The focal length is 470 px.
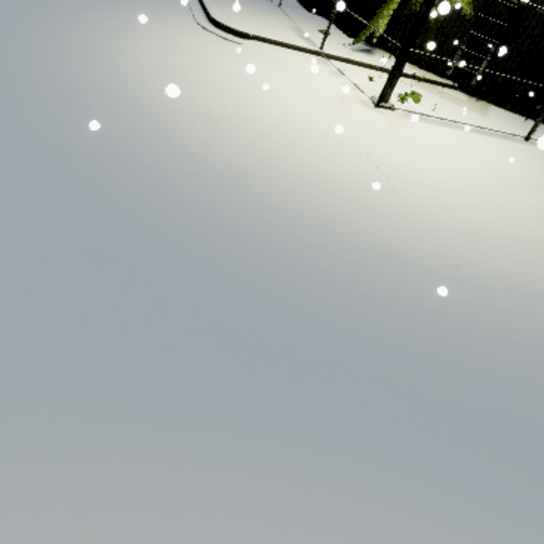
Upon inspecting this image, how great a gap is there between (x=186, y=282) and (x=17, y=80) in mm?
5010

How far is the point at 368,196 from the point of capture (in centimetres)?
801

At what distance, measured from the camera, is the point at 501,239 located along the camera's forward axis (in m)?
8.33

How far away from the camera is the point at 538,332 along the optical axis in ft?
21.3

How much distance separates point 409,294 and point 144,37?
879 centimetres

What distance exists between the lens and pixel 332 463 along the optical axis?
4.05m

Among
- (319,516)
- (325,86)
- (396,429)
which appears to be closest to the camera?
(319,516)

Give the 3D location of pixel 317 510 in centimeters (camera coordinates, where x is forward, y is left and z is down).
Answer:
(372, -34, 178)

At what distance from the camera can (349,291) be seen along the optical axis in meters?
5.87

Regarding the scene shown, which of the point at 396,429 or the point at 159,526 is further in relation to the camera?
the point at 396,429

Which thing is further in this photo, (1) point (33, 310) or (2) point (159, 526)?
(1) point (33, 310)

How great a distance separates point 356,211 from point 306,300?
255 centimetres

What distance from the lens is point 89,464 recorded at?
3.41 metres

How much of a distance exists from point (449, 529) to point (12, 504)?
3228 millimetres

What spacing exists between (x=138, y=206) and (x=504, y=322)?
4966 millimetres

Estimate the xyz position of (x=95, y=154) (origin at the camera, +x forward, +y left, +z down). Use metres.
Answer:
(6.38, 2.45, -1.63)

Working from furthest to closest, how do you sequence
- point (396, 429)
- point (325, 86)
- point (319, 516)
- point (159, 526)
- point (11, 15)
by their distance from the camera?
point (325, 86) > point (11, 15) > point (396, 429) > point (319, 516) > point (159, 526)

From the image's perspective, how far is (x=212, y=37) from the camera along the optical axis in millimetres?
12443

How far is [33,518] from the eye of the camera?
307cm

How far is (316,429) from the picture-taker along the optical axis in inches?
167

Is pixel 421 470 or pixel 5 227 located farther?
pixel 5 227

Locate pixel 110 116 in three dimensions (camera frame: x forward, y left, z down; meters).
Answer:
(7.36, 2.60, -2.51)

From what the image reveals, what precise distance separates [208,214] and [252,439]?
3123 mm
